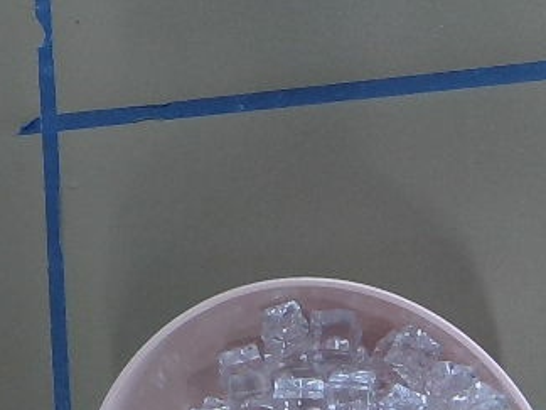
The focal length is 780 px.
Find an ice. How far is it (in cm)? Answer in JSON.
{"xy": [349, 388], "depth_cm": 37.5}
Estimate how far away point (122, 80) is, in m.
0.45
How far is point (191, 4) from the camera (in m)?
0.45
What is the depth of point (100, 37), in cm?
45.4
